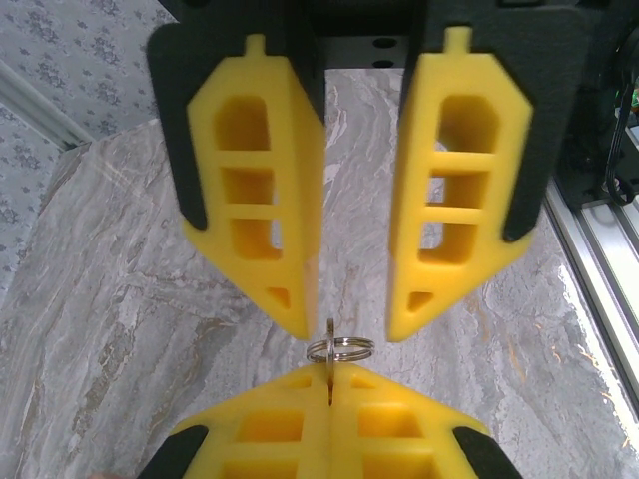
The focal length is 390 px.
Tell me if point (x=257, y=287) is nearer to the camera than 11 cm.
yes
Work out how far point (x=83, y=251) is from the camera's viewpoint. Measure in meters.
I'd say 0.554 m.
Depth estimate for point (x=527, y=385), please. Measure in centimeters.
I'd say 30.0 cm.
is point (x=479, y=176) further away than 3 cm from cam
yes
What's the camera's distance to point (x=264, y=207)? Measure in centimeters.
Somewhere near 7.9 cm.
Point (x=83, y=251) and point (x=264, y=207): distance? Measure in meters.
roughly 0.580 m
